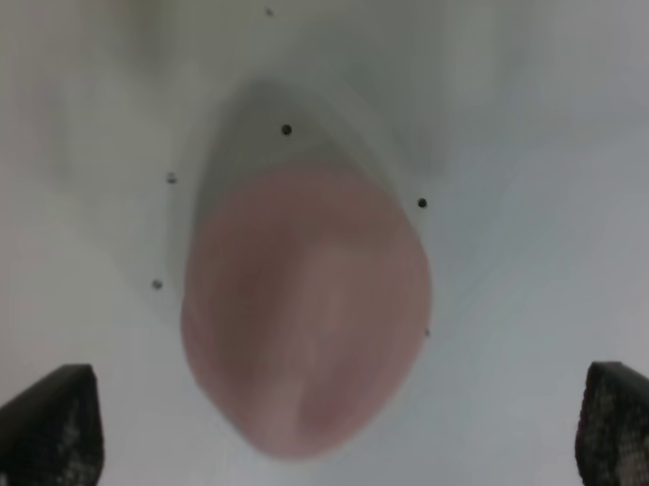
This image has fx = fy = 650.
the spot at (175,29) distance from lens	0.168 m
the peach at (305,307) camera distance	0.170 m
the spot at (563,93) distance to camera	0.176 m
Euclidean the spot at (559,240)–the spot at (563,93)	0.041 m
